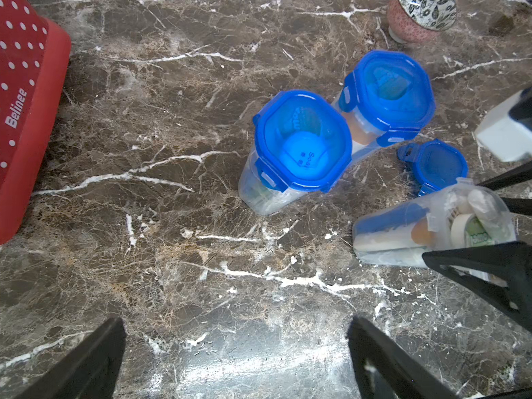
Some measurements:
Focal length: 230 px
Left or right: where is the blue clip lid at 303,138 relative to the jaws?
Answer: Right.
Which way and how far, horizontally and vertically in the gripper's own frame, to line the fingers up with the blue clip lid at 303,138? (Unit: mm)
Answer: Right 56 millimeters and up 47 millimeters.
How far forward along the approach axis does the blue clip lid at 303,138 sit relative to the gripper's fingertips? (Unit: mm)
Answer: ~129 millimeters.
